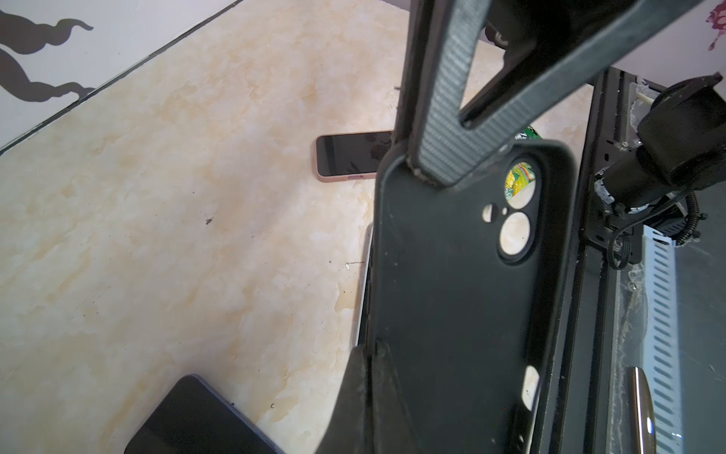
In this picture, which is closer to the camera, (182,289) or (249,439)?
(249,439)

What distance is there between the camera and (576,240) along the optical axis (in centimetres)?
33.8

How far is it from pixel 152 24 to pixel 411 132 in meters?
0.628

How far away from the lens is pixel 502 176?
96 mm

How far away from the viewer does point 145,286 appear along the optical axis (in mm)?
276

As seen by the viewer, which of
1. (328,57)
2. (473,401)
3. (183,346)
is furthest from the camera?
(328,57)

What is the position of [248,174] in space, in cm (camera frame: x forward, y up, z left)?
(34.8, 5.4, 16.3)

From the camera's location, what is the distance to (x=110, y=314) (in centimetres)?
26.2

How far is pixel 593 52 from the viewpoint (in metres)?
0.063

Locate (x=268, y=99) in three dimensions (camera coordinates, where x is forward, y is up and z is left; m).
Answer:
(0.412, 0.178, 0.160)

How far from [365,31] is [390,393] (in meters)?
0.594

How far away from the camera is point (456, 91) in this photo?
0.213ft

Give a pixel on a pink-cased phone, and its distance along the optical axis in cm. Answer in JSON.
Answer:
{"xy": [345, 157], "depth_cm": 35.9}

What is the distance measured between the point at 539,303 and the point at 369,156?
0.283 metres

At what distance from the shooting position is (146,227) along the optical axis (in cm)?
30.5

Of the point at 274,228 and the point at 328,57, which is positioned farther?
the point at 328,57

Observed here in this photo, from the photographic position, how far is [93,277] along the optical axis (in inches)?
10.86

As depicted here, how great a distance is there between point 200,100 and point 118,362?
0.342 meters
